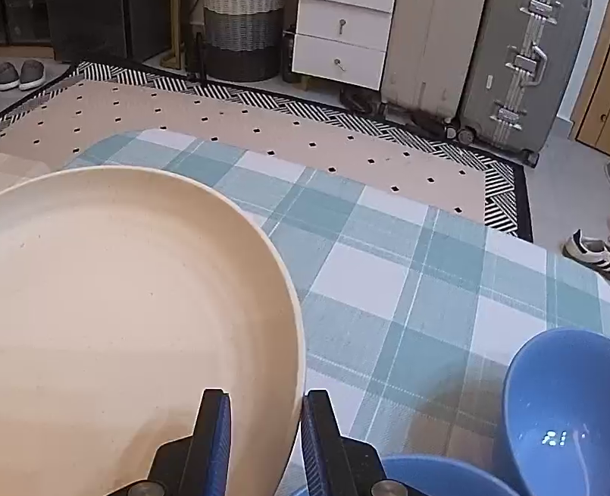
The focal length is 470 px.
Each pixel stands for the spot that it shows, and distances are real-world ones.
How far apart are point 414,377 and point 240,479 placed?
0.775ft

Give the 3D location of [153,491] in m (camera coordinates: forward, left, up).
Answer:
(0.074, 0.028, -0.045)

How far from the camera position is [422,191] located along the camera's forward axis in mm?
1341

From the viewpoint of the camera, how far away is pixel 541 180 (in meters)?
1.54

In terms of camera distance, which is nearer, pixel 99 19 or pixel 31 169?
pixel 31 169

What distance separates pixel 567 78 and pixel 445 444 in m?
1.49

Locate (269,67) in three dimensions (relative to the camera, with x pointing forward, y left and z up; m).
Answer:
(1.802, 0.134, 0.745)

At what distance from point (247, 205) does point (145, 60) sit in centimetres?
176.7

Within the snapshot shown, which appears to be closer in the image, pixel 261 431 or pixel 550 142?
pixel 261 431

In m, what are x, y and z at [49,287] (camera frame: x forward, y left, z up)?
(0.181, 0.112, -0.015)

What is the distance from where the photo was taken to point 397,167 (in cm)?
141.9

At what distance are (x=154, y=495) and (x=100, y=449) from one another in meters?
0.09

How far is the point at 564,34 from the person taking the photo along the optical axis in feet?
4.08

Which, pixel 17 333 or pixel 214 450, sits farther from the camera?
pixel 17 333

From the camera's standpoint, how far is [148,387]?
0.16 meters

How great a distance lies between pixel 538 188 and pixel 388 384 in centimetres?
142.7

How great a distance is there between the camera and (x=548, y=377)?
288 mm

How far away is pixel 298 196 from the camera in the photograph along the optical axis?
498mm

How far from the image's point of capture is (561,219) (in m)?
1.37

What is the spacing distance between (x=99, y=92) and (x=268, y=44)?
2.309 feet

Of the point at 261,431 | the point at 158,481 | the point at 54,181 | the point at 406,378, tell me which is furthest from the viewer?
the point at 406,378

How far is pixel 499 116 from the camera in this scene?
1.51 metres

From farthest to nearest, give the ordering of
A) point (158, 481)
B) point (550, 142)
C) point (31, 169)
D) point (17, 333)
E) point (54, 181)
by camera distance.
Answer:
point (550, 142) > point (31, 169) > point (54, 181) > point (17, 333) > point (158, 481)
